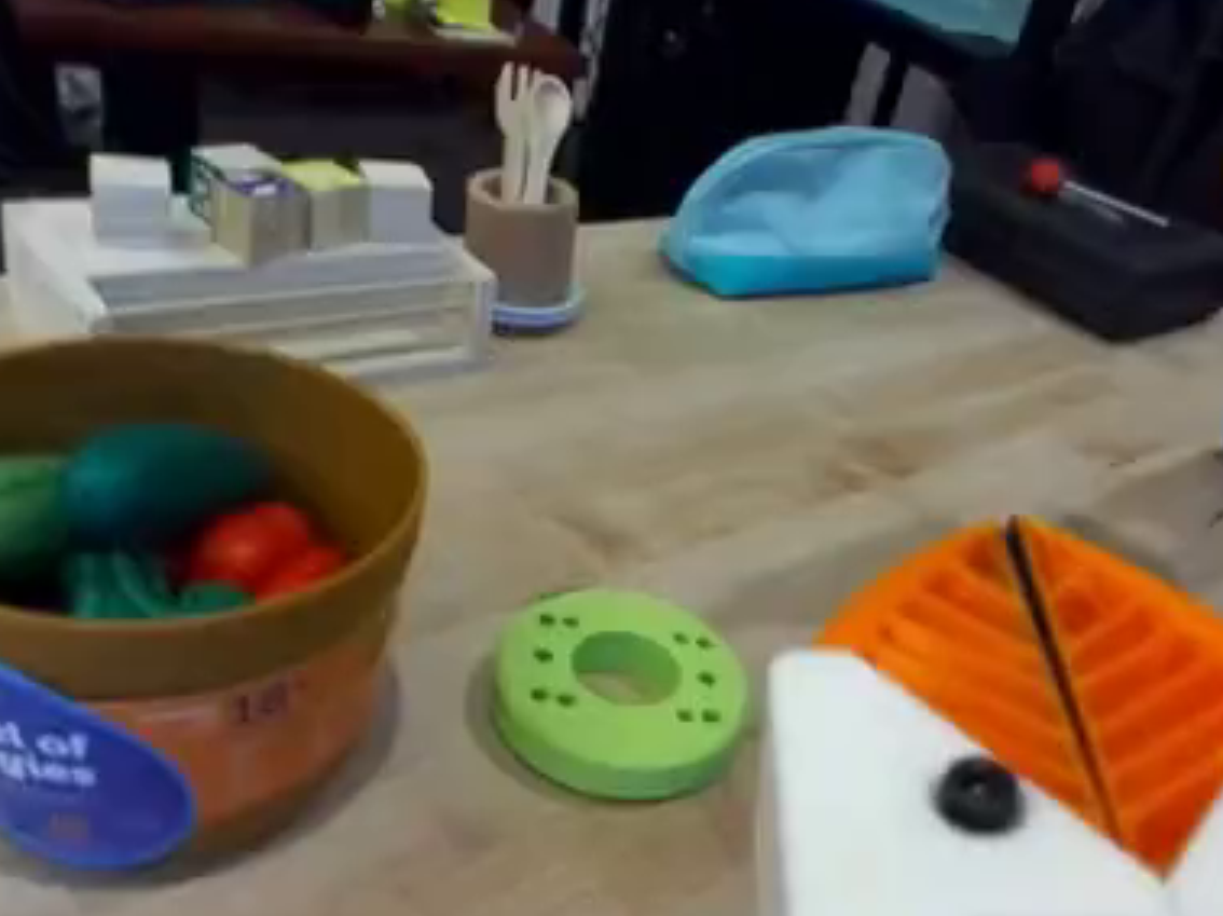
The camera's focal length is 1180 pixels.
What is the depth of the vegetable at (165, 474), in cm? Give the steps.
Real size ≈ 3.1 cm
Opposite edges: (165, 425), (165, 542)
Size in pixels = 542 - 425 = 117 px
Distance = focal length · real size / size in pixels = 1180 · 3.1 / 117 = 31.3 cm
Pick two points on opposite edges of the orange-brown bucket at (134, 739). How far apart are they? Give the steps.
Real size ≈ 15.3 cm
Opposite edges: (106, 341), (200, 850)
Size in pixels = √((200 - 106)² + (850 - 341)²) = 518 px
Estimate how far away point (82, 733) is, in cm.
27.1
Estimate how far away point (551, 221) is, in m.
0.61
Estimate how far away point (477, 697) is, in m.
0.40
